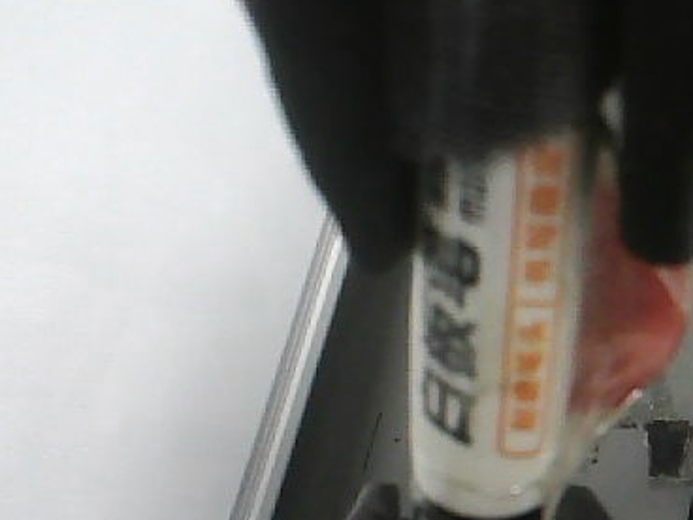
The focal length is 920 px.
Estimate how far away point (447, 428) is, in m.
0.080
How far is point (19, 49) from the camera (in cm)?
31.2
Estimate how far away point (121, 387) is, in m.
0.338
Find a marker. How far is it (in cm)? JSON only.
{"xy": [503, 232], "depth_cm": 6.8}
